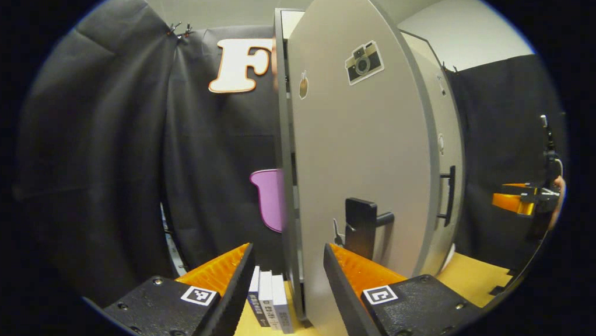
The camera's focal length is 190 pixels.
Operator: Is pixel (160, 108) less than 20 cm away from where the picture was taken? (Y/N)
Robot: N
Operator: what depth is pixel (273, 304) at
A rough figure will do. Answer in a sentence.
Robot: The distance from the camera to pixel (273, 304) is 37 cm.
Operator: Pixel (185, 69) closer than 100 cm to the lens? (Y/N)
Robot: Y
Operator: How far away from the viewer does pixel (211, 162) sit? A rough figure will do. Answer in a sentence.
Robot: Pixel (211, 162) sits 61 cm from the camera.
